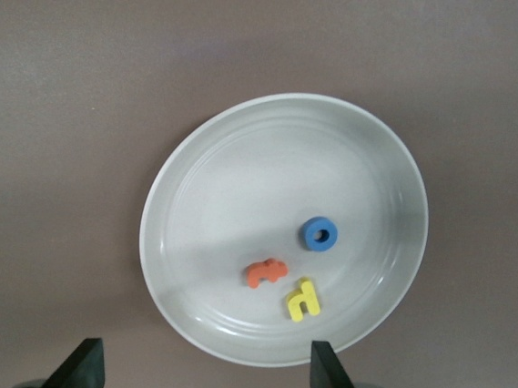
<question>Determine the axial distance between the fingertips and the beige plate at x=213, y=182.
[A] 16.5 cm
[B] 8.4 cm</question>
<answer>B</answer>
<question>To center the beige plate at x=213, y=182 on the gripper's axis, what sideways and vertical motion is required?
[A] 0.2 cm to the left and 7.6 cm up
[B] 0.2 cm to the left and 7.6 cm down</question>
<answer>A</answer>
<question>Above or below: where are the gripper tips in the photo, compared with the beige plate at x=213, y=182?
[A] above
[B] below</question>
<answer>B</answer>
